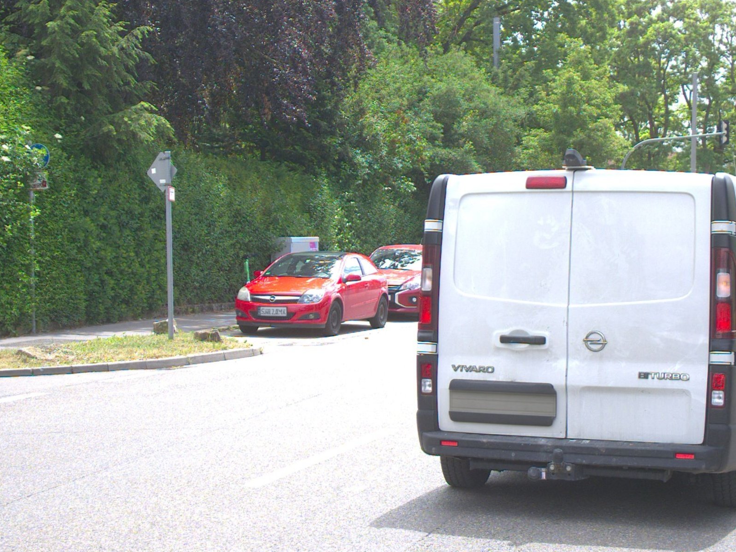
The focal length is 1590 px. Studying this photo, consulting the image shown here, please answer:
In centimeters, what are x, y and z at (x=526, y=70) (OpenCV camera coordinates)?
(557, -720, 5605)

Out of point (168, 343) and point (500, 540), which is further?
point (168, 343)

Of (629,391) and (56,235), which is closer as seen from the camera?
(629,391)

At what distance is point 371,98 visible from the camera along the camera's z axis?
44.3 m

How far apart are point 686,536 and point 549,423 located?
940 millimetres

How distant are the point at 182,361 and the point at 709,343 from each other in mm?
12948

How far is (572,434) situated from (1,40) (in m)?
21.1

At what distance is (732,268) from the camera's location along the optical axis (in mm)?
8430

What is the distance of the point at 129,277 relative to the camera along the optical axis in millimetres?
28168

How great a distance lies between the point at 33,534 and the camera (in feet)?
27.1

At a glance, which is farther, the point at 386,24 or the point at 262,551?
the point at 386,24

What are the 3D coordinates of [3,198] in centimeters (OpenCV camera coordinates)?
(-556, -118, 2412)

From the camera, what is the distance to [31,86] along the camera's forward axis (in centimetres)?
2650

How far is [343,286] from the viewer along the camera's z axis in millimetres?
26857

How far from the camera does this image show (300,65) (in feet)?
107

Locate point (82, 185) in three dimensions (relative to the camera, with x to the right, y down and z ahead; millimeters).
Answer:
(-4810, -1522, 26721)

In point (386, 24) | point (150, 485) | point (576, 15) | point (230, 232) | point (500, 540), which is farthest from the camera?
point (576, 15)

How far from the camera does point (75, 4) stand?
27.7 metres

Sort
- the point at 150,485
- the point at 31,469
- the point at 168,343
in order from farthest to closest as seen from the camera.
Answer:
the point at 168,343
the point at 31,469
the point at 150,485

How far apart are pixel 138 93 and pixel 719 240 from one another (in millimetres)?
21427

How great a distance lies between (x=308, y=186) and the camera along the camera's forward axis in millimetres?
38168

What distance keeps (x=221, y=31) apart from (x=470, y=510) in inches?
860

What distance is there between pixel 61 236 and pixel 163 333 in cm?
230
